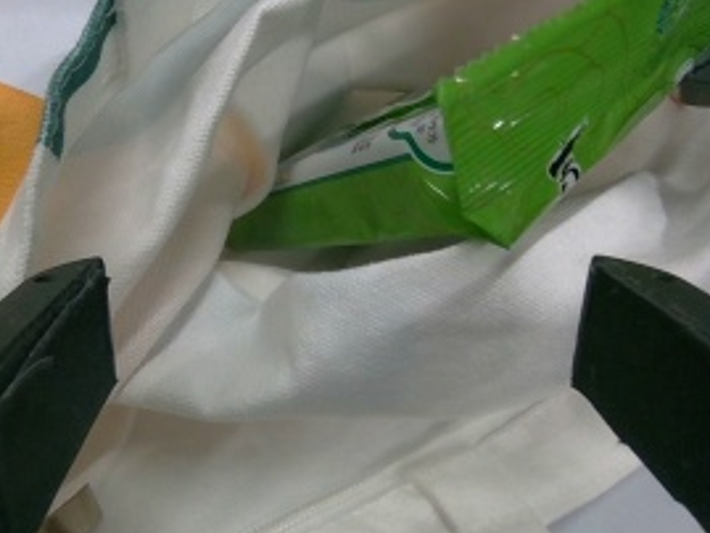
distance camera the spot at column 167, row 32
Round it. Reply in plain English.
The spot at column 167, row 32 lies at roughly 5 inches from the camera.

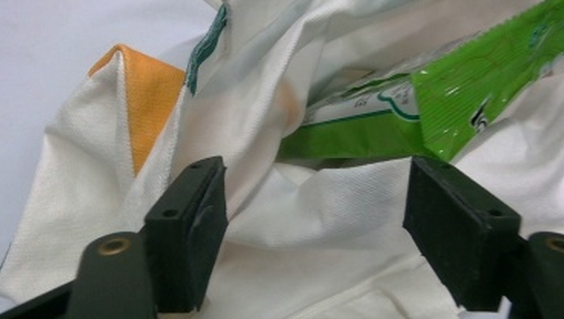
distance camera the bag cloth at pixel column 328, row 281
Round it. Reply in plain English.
The bag cloth at pixel column 328, row 281 lies at roughly 7 inches from the camera.

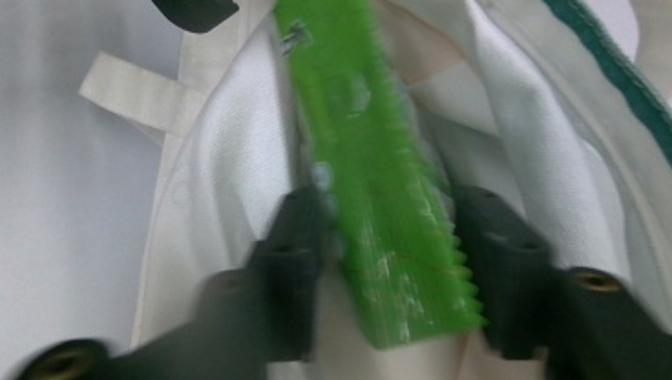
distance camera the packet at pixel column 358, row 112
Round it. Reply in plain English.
The packet at pixel column 358, row 112 lies at roughly 4 inches from the camera.

